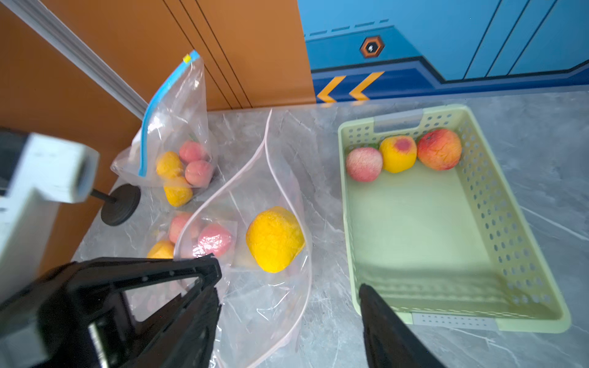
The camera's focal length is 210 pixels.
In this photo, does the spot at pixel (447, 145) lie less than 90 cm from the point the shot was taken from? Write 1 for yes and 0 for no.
1
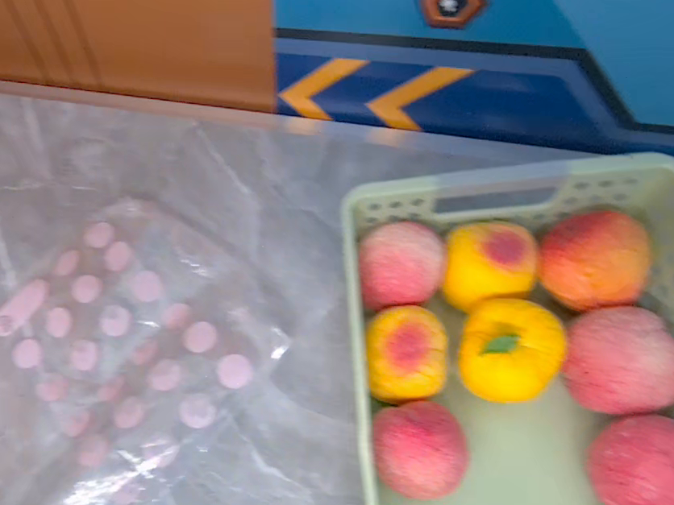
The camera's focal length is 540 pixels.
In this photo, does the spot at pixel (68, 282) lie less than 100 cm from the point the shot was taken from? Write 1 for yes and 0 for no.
1
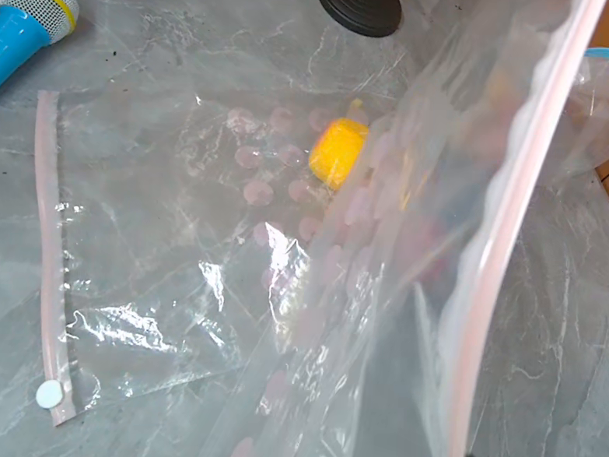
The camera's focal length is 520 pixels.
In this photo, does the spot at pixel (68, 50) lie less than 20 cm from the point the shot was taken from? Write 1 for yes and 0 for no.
0
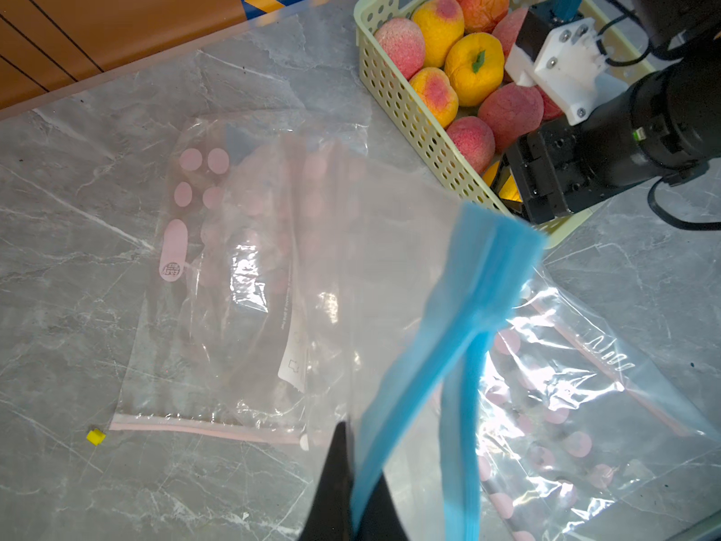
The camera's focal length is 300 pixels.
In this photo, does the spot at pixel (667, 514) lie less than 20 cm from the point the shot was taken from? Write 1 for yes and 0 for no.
0
